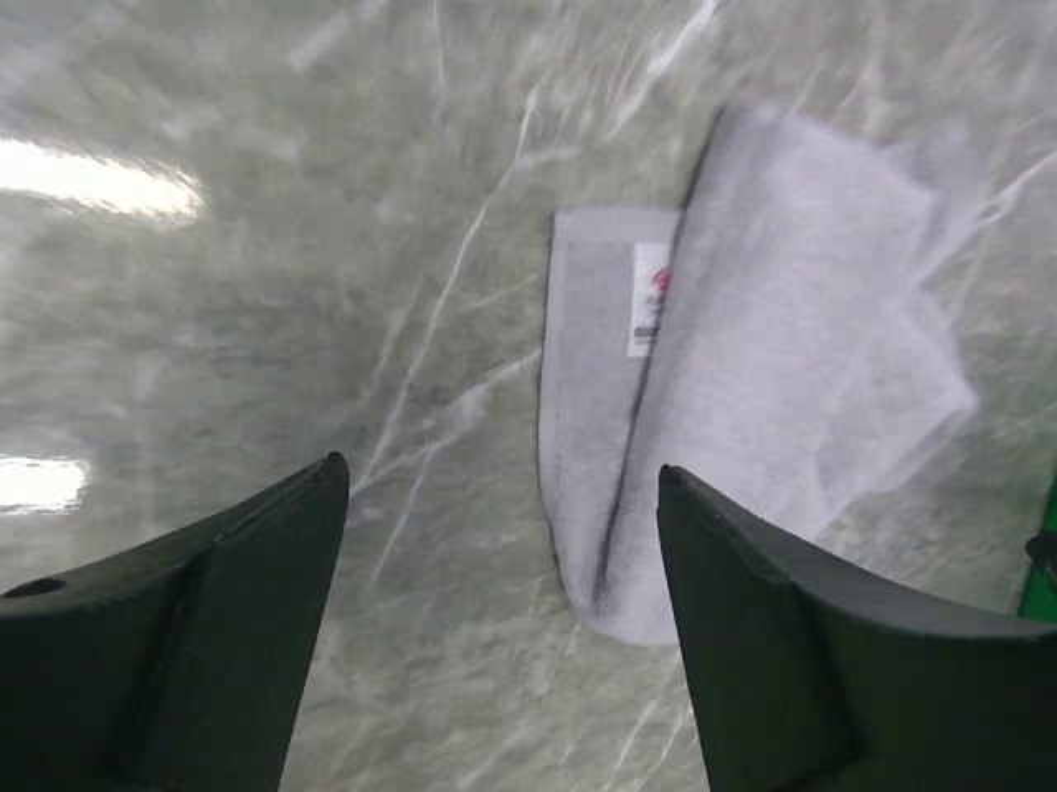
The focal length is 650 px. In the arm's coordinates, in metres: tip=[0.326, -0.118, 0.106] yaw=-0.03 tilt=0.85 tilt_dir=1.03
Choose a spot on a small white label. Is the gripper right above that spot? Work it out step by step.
Small white label: pixel (651, 254)
Spot straight below the gripper: (378, 407)
Error right in the image ≈ 0.120 m
Error up in the image ≈ 0.059 m
Image right, in the arm's axes = (cos(yaw), sin(yaw)) = (cos(-0.03), sin(-0.03)) = (1.000, -0.030)
Image up, in the arm's axes = (-sin(yaw), cos(yaw)) = (0.030, 1.000)
Move = error right × image right + error up × image up = 0.120 × (1.000, -0.030) + 0.059 × (0.030, 1.000) = (0.122, 0.055) m
Goal = tip + move = (0.326, -0.118) + (0.122, 0.055) = (0.448, -0.063) m
Distance to move = √(0.122² + 0.055²) = 0.134 m
Lined up (within 0.02 m)? 0.134 ≥ 0.02, so no
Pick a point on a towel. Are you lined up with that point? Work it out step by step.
Towel: pixel (753, 339)
Spot straight below the gripper: (378, 407)
Error right in the image ≈ 0.150 m
Error up in the image ≈ 0.024 m
Image right, in the arm's axes = (cos(yaw), sin(yaw)) = (cos(-0.03), sin(-0.03)) = (1.000, -0.030)
Image up, in the arm's axes = (-sin(yaw), cos(yaw)) = (0.030, 1.000)
Move = error right × image right + error up × image up = 0.150 × (1.000, -0.030) + 0.024 × (0.030, 1.000) = (0.151, 0.019) m
Goal = tip + move = (0.326, -0.118) + (0.151, 0.019) = (0.477, -0.099) m
Distance to move = √(0.151² + 0.019²) = 0.152 m
Lined up (within 0.02 m)? 0.152 ≥ 0.02, so no
